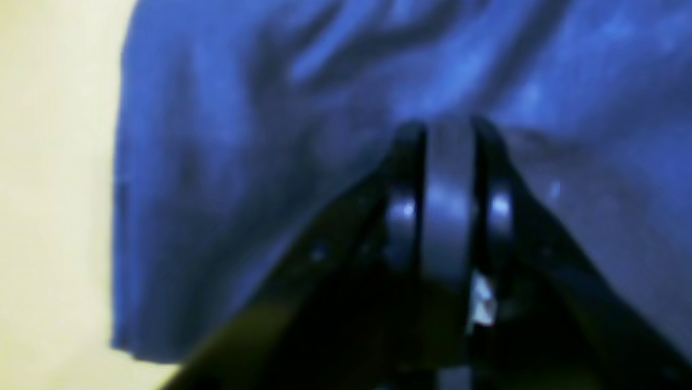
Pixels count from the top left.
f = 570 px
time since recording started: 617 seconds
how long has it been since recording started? 617 seconds
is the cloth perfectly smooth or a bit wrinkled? it's a bit wrinkled, with creases running across it.
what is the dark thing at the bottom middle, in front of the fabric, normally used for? gripping and picking things up
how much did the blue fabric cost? can't tell from the photo
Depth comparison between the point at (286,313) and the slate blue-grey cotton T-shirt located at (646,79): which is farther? slate blue-grey cotton T-shirt located at (646,79)
